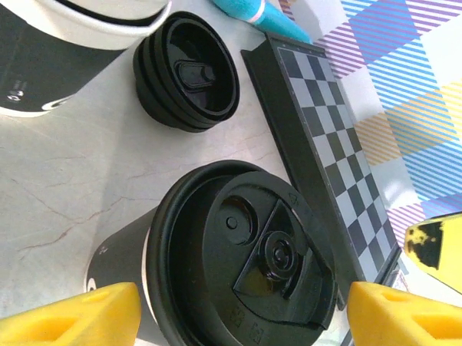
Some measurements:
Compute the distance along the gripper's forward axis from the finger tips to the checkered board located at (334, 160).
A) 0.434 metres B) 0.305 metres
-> B
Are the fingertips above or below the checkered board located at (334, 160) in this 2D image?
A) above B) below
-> B
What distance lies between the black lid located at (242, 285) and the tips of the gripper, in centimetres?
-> 1.0 centimetres.
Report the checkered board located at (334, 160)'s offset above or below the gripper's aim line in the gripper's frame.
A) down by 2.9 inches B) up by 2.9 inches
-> A
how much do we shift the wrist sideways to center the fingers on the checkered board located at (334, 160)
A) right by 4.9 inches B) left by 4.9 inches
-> A
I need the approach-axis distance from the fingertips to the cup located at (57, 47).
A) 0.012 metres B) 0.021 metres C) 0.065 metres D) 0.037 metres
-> C
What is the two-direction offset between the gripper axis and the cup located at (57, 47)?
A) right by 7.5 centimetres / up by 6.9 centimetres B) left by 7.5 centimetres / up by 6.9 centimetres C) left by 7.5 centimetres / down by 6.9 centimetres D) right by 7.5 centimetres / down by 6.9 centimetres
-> B
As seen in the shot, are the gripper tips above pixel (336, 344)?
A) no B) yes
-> B
